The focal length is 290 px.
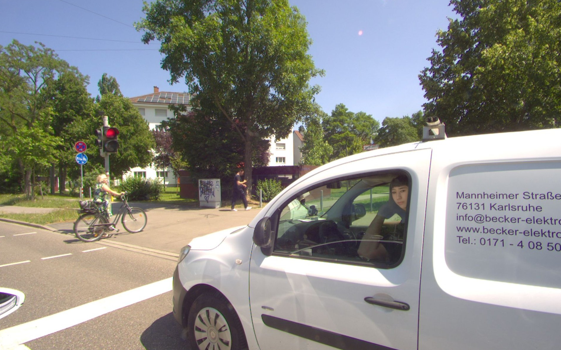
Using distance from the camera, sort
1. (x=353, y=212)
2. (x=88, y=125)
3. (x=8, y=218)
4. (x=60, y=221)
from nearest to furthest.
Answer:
1. (x=353, y=212)
2. (x=60, y=221)
3. (x=8, y=218)
4. (x=88, y=125)

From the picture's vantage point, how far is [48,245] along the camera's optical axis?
7065mm

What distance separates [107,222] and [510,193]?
881 centimetres

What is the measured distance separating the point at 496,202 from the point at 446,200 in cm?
21

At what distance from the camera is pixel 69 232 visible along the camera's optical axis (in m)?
8.66

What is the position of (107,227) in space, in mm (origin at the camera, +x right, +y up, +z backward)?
(-4650, -1353, -7788)

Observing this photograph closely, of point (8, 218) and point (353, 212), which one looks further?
point (8, 218)

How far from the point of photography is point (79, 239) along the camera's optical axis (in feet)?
24.2

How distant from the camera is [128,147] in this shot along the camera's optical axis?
28.9 meters

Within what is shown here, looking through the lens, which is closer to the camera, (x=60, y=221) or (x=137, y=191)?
(x=60, y=221)

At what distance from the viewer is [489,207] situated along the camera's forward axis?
1412 millimetres

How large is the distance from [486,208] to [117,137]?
9255 millimetres

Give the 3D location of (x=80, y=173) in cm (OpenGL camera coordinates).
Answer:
(-2072, 17, -3007)

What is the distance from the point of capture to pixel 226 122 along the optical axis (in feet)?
51.4

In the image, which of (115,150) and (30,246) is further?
(115,150)

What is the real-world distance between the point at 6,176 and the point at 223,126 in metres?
33.4

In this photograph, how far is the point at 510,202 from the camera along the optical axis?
1384 mm

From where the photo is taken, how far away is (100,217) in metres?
7.74

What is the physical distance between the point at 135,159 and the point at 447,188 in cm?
3144

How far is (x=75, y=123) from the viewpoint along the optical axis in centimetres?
3167

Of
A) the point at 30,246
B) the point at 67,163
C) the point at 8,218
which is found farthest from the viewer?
the point at 67,163

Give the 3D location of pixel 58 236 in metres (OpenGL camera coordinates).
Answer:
(-6.24, -1.67, -8.12)

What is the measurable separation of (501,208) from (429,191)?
32cm
